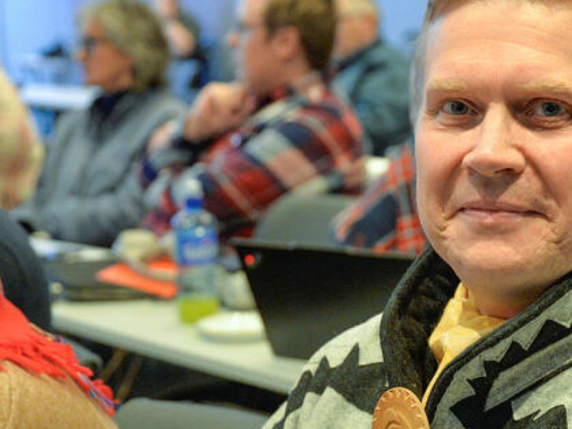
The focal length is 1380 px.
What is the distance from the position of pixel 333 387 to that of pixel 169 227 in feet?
9.18

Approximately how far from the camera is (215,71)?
10.7 meters

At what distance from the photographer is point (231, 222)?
3.93 meters

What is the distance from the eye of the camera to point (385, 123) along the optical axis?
246 inches

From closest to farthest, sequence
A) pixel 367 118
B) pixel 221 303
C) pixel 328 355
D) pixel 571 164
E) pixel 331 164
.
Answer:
pixel 571 164 < pixel 328 355 < pixel 221 303 < pixel 331 164 < pixel 367 118

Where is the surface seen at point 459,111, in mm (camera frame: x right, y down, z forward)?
(160, -95, 1266)

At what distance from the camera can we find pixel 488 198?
48.3 inches

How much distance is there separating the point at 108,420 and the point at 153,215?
271 centimetres

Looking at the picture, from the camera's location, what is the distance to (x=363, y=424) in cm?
132

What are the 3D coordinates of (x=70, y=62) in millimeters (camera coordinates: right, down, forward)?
(-1746, -1235, 11475)

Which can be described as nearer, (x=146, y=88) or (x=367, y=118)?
(x=146, y=88)

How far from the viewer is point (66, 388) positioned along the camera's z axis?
1.49 m

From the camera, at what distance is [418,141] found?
51.1 inches

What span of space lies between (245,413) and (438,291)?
1.57 feet

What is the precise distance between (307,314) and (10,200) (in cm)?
135

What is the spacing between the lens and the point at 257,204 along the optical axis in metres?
3.89

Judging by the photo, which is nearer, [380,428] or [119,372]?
[380,428]

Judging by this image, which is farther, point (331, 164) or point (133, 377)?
point (331, 164)

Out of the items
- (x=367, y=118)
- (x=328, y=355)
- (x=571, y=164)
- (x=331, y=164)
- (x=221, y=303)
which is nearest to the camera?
(x=571, y=164)

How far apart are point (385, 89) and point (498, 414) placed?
5.19m

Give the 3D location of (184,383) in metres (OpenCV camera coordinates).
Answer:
(-0.22, 0.38, 3.08)

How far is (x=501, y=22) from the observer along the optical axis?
1.21m

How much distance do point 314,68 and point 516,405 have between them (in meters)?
3.04
